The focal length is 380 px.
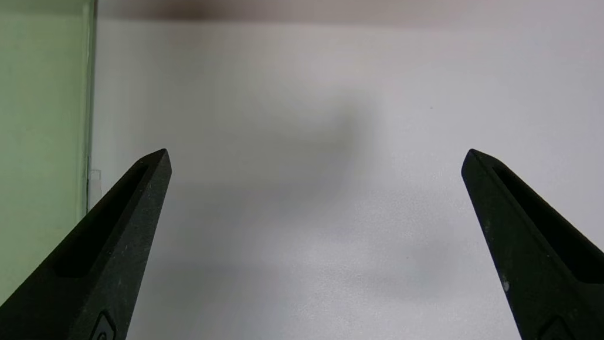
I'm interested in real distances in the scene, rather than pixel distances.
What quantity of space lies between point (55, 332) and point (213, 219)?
0.510 ft

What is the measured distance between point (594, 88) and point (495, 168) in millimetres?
178

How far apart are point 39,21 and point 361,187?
20.4 centimetres

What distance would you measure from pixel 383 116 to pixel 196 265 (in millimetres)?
135

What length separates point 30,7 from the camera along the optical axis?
0.207 metres

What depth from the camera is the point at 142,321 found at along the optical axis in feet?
0.677

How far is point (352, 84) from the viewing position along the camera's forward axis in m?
0.220

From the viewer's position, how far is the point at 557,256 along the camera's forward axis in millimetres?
76

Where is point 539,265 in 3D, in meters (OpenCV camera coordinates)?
(0.048, 0.019, 0.079)

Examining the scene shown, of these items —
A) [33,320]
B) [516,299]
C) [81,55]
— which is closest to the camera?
[33,320]

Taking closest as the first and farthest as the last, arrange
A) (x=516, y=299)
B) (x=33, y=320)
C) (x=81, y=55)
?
(x=33, y=320) → (x=516, y=299) → (x=81, y=55)

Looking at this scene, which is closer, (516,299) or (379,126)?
(516,299)

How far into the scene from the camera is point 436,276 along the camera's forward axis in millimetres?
217

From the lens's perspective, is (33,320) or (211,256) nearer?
(33,320)

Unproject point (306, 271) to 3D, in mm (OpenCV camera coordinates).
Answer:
(2, 57, 213)

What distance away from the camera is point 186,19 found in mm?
215

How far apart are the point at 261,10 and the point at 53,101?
0.420 feet

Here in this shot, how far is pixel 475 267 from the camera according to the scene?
0.718 ft

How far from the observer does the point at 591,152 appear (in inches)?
8.90

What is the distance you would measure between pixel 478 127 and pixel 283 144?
112 mm

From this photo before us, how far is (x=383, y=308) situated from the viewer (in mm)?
215

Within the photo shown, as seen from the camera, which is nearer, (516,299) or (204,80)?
(516,299)

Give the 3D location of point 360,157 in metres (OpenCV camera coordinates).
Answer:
(0.033, -0.007, 0.218)
